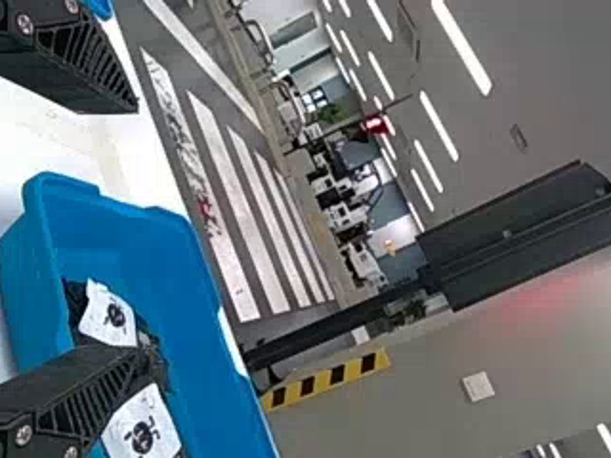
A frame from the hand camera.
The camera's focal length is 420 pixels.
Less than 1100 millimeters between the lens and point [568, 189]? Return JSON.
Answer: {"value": false}
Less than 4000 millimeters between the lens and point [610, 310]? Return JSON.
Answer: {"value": true}
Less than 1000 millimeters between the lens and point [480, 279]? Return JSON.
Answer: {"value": false}
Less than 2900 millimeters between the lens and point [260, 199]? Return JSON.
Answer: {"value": false}
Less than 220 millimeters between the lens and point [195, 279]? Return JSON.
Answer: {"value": false}
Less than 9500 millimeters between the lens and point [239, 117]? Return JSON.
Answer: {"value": true}
